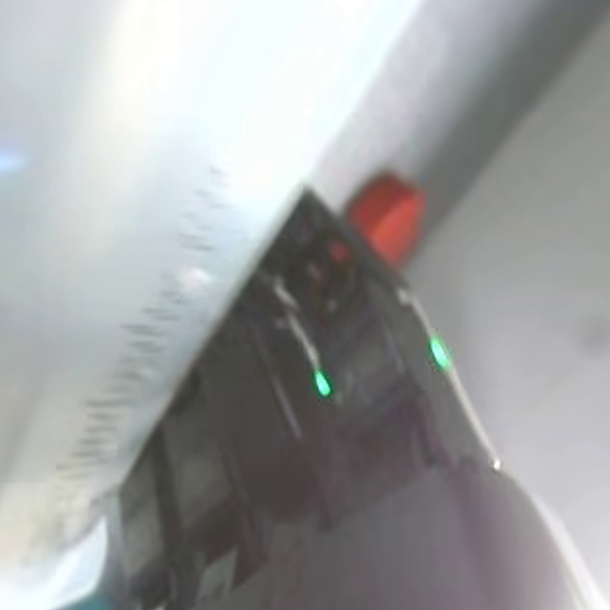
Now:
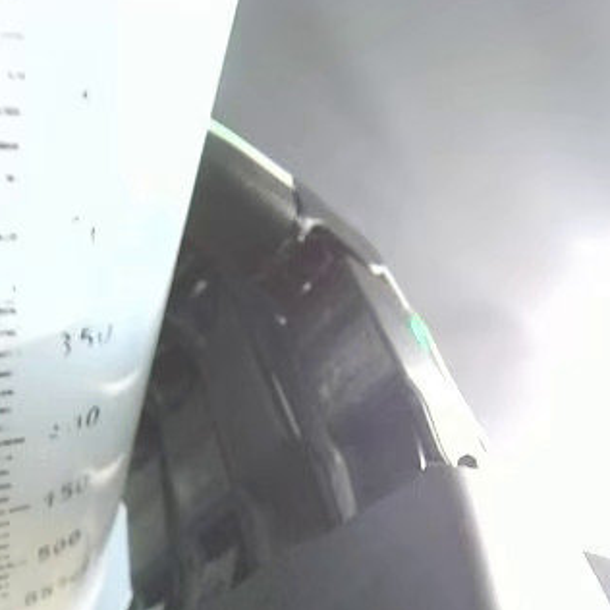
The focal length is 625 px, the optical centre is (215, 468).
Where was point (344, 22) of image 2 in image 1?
[489, 402]
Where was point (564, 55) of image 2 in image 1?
out of view
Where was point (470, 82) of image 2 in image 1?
[580, 484]
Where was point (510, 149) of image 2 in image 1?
[599, 545]
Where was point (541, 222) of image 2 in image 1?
[608, 609]
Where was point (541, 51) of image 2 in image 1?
out of view
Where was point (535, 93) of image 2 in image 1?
out of view
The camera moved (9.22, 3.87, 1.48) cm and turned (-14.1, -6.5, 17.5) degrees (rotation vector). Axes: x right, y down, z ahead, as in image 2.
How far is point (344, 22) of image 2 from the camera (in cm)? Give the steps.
Same point in image 1: (489, 402)
Lens distortion: small
With the camera's turn undone = (489, 402) rotated by (14.1, 6.5, -17.5) degrees = (540, 127)
Shift in x = 540 - 344 = 196 px
Pixels from centre = 540 - 215 = 325 px
Depth = (focal length * move right - pixels from centre * move ahead) / shift = (625 * 9.22 - 325 * 1.48) / 196 = (5762.5 - 481) / 196 = 5281.5 / 196 = 26.9 cm
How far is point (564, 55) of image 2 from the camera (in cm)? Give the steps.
Same point in image 1: out of view, so can't triangulate
Depth ~ 24.7 cm
